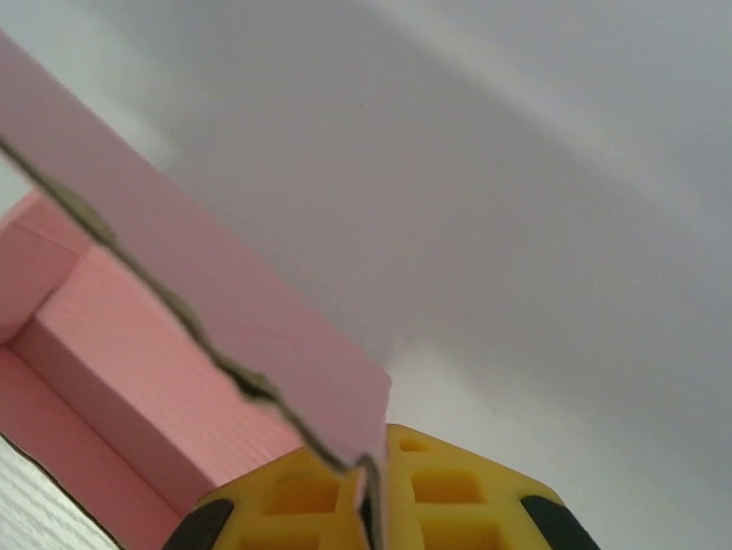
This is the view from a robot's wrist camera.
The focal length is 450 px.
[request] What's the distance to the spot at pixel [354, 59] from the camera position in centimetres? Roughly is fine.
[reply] Around 24 cm.
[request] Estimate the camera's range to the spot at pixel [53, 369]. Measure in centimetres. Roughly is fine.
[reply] It's roughly 20 cm from the lens.
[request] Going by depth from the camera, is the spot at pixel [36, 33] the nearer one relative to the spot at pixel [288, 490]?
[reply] no
